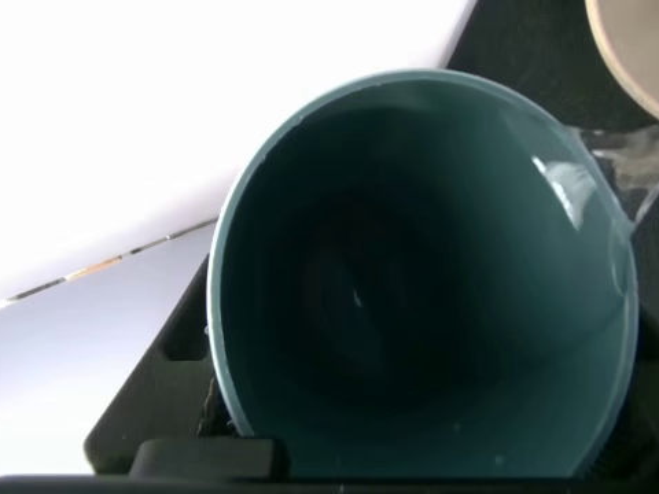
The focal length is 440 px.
**Question:** How far is the spot at column 501, row 74 from me, looking through this camera? Give it in mm.
**Answer:** From the viewpoint of this photo, the spot at column 501, row 74 is 265 millimeters away.

**Question:** What's the depth of the spot at column 173, row 379 in this frame? Give it in mm.
**Answer:** The depth at the spot at column 173, row 379 is 78 millimeters.

**Question:** What distance is the spot at column 216, row 158 from the camera at? Give it in mm.
**Answer:** In this image, the depth of the spot at column 216, row 158 is roughly 342 millimeters.

**Question:** What's the camera depth reading for the spot at column 96, row 88? Give it in mm.
**Answer:** The depth at the spot at column 96, row 88 is 246 millimeters.

